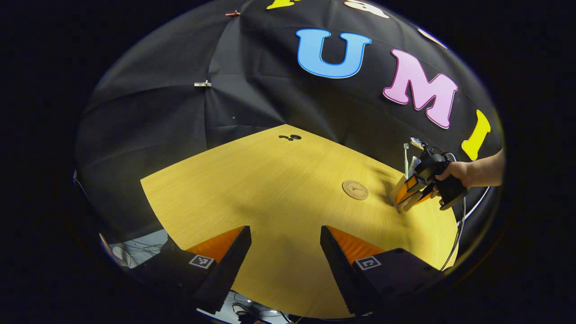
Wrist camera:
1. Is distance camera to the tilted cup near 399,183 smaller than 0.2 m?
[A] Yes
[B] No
B
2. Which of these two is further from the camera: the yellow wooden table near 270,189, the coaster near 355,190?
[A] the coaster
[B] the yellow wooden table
A
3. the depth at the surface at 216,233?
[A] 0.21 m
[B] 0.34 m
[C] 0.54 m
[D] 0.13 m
A
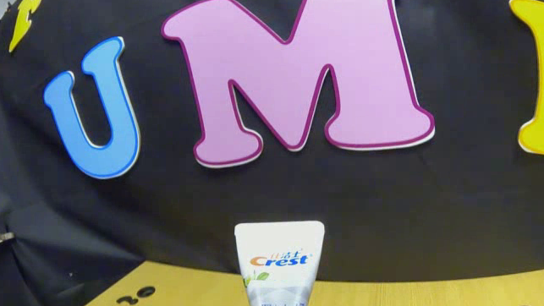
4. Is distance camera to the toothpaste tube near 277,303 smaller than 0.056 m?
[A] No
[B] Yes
A
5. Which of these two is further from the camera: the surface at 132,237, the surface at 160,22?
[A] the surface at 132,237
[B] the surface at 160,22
A
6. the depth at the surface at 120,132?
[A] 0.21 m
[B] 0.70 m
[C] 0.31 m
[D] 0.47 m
D
